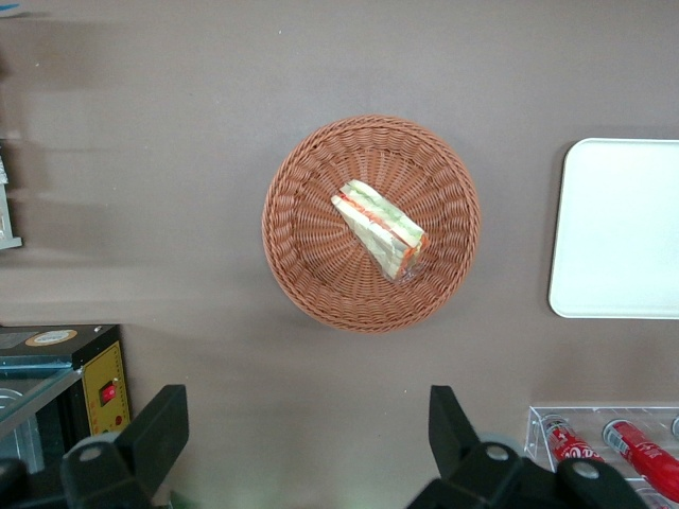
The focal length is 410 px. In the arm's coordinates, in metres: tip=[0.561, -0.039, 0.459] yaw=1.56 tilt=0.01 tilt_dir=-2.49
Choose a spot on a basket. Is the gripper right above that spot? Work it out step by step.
Basket: at (324, 269)
Going straight down, the gripper lands at: (335, 248)
Offset right in the picture ≈ -0.017 m
Offset up in the picture ≈ -0.031 m
Picture right, in the arm's axes = (cos(yaw), sin(yaw)) = (cos(1.56), sin(1.56)) = (0.011, 1.000)
Picture up, in the arm's axes = (-sin(yaw), cos(yaw)) = (-1.000, 0.011)
Move = offset right × picture right + offset up × picture up = -0.017 × (0.011, 1.000) + (-0.031) × (-1.000, 0.011) = (0.031, -0.017) m
Target = tip + move = (0.561, -0.039) + (0.031, -0.017) = (0.592, -0.056) m
Distance to move = √(0.031² + (-0.017)²) = 0.035 m
Lined up (within 0.02 m)? 0.035 ≥ 0.02, so no
